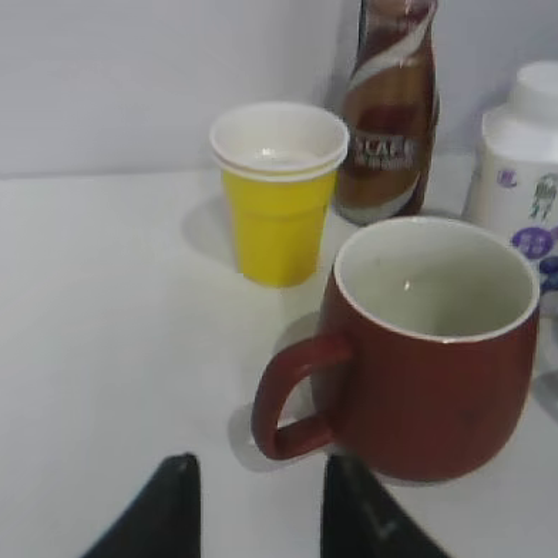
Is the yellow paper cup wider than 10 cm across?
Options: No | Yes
No
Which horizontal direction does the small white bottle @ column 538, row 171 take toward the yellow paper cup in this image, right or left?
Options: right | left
left
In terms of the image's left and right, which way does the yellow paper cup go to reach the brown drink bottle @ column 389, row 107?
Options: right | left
right
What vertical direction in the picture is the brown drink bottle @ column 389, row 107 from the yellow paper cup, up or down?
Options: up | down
up
